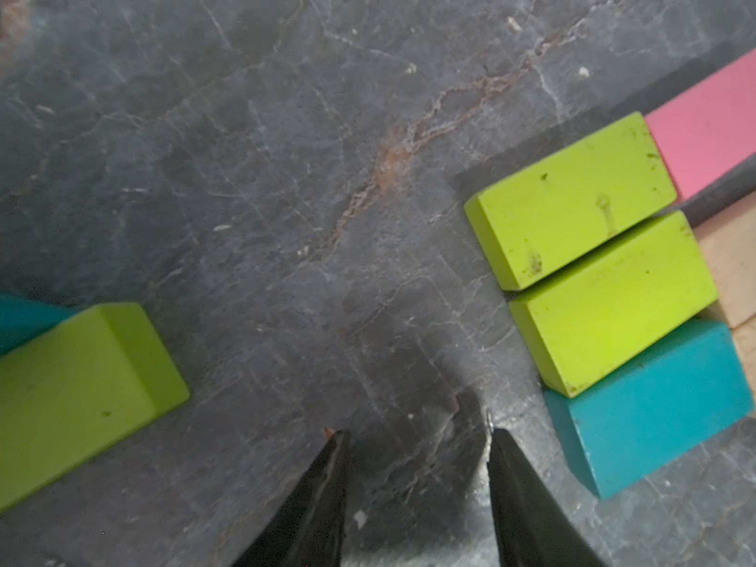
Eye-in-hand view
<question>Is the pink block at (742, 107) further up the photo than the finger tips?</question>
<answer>yes</answer>
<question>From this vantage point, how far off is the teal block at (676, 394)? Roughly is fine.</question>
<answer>around 98 mm</answer>
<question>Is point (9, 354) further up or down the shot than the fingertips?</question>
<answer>up</answer>
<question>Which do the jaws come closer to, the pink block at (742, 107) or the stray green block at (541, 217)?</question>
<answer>the stray green block</answer>
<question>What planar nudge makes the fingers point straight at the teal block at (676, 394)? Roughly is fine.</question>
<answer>80 mm right, then 13 mm up</answer>
